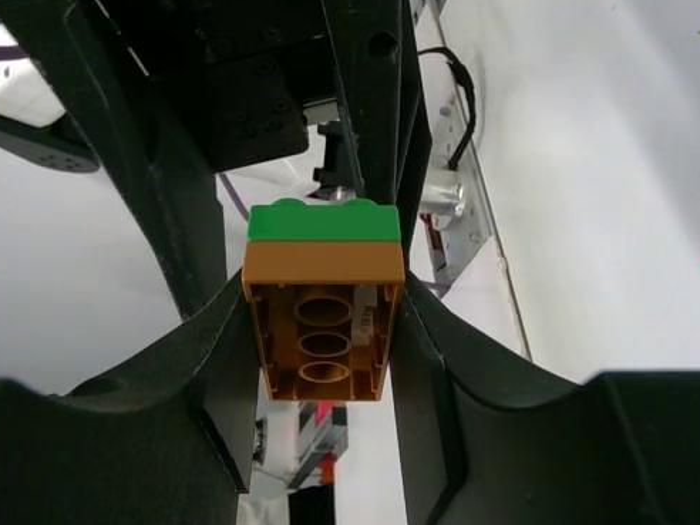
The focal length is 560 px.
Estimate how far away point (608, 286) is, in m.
0.369
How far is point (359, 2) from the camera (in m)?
0.138
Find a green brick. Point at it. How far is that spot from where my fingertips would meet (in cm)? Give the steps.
Where the fingertips would meet: pixel (325, 277), depth ≈ 14.9 cm
Green brick: pixel (286, 221), depth ≈ 11.6 cm
Ahead = object depth − fingertip depth = 11.6 − 14.9 = -3.3 cm
Right of the fingertips ≈ -0.7 cm
Down from the fingertips ≈ -1.6 cm
Straight-line distance = √(ahead² + right² + down²) = √((-3.3)² + (-0.7)² + (-1.6)²) = 3.7 cm
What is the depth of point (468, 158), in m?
0.588
